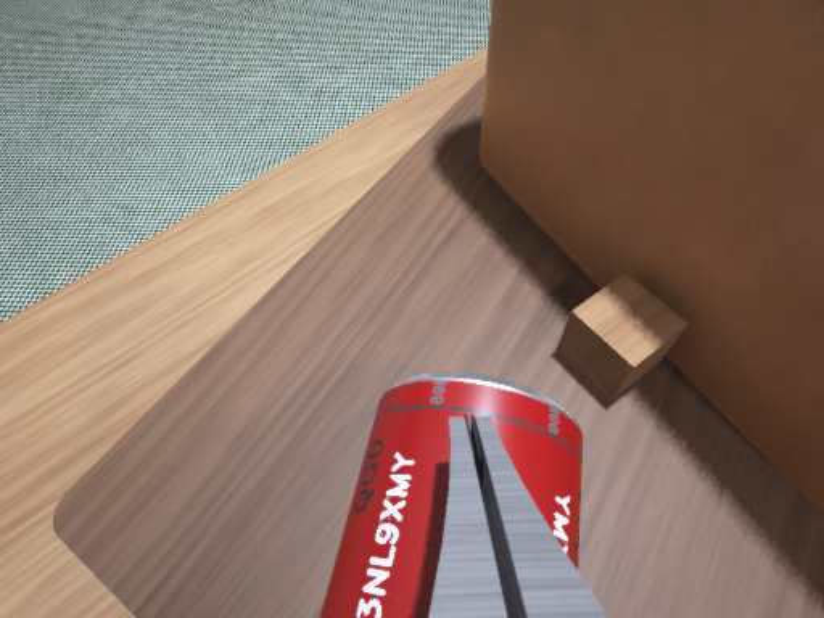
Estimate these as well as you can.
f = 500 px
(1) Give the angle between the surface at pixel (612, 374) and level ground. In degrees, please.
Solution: 90
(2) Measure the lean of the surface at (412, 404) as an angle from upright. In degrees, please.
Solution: 55
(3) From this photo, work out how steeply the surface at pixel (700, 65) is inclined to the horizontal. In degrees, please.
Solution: 90
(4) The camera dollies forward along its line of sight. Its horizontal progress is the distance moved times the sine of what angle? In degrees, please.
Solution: 34
